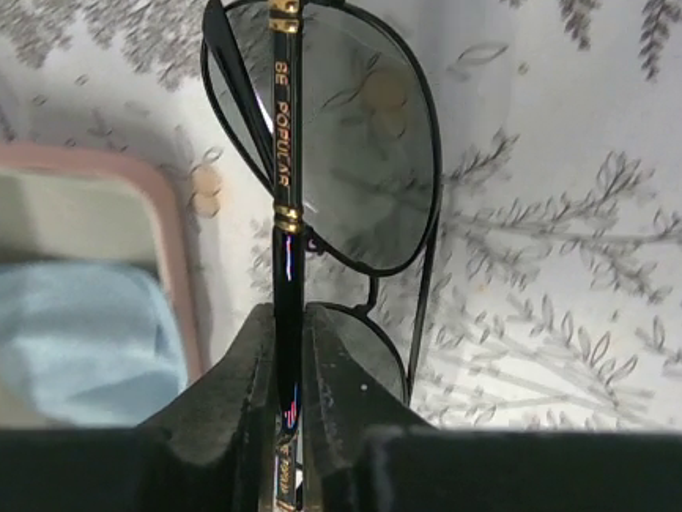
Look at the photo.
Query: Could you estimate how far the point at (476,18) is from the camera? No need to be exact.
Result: 0.12m
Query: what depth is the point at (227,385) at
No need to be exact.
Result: 0.09m
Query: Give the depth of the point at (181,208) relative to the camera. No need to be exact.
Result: 0.18m
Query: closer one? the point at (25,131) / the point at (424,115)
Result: the point at (424,115)
